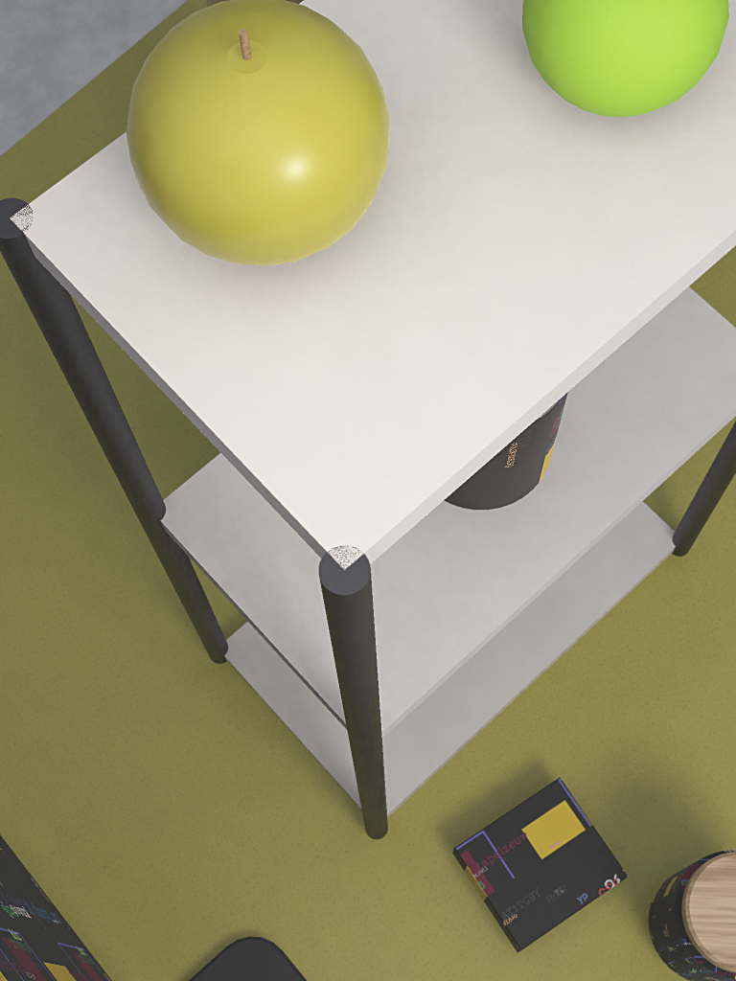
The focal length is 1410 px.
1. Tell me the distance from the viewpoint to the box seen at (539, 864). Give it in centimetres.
90.8 cm
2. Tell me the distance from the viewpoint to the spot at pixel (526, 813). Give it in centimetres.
92.0 cm
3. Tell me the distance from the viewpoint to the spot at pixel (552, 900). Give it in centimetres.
90.0 cm
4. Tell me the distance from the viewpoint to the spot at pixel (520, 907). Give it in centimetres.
89.9 cm
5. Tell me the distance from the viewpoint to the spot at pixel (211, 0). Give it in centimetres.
67.6 cm
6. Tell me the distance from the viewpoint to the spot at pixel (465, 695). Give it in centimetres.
96.4 cm
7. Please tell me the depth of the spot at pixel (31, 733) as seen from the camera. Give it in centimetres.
97.6 cm
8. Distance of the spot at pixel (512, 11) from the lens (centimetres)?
48.6 cm
